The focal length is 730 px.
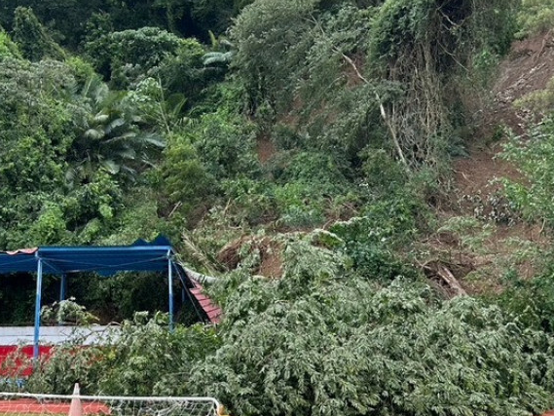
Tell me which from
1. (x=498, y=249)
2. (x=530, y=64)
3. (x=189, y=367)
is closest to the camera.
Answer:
(x=189, y=367)

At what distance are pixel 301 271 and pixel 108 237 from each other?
851cm

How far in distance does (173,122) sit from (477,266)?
483 inches

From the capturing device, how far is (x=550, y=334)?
12.0 metres

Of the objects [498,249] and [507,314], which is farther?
[498,249]

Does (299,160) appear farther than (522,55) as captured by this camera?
No

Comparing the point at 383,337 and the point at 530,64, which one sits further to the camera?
the point at 530,64

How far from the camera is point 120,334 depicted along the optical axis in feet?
34.8

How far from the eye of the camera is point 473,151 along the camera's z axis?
2084cm

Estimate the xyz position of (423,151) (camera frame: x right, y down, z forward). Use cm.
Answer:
(372, -147, 1896)

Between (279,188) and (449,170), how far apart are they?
171 inches

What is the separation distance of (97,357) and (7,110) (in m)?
12.1

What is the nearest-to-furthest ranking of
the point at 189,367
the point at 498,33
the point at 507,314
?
the point at 189,367 < the point at 507,314 < the point at 498,33

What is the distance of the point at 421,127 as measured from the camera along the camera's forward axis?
19.2 m

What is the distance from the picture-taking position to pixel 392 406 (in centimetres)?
940

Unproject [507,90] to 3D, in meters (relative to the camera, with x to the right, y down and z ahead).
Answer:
(7.15, -3.69, 23.08)

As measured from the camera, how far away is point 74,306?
12.5m

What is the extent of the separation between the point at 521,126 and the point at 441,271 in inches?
315

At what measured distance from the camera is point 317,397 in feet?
28.8

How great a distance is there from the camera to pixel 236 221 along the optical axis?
739 inches

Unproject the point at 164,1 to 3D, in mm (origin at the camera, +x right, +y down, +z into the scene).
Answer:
(-5034, -9200, 31837)

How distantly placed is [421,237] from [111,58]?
16397mm

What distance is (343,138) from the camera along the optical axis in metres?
19.9
